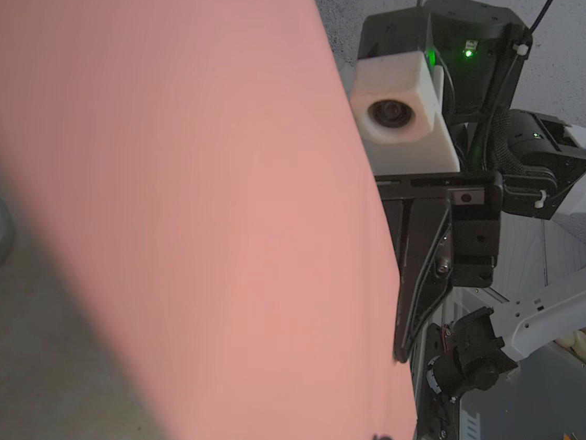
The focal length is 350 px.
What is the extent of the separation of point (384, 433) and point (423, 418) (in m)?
0.463

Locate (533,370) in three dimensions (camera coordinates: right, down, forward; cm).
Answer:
(50.4, 29.6, 63.5)

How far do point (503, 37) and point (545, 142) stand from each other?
8.9 cm

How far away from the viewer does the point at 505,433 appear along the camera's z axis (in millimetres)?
509

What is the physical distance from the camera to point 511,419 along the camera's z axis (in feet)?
1.741

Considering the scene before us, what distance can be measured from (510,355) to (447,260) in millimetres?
327

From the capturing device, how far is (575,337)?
73.8 cm

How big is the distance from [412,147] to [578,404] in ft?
2.682

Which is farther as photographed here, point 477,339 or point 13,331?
point 477,339

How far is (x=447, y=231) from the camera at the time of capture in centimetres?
18.3

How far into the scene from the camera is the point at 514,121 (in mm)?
255

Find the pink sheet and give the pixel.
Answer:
[171, 242]

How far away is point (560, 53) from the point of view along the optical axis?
50.8 cm

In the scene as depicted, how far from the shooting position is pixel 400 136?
0.159 metres

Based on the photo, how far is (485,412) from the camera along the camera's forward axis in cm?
52.0

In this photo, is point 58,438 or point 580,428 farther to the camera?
point 580,428

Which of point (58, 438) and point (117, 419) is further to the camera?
point (117, 419)

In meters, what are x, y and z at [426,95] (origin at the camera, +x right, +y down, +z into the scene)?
(0.056, -0.048, 0.140)
